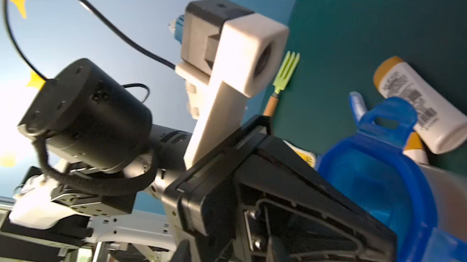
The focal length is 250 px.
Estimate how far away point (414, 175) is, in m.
0.121
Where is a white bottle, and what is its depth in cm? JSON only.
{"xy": [444, 127], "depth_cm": 22.4}
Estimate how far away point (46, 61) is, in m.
0.661
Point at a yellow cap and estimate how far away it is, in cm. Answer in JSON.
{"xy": [394, 60], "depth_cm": 29.3}
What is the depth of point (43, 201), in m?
0.312
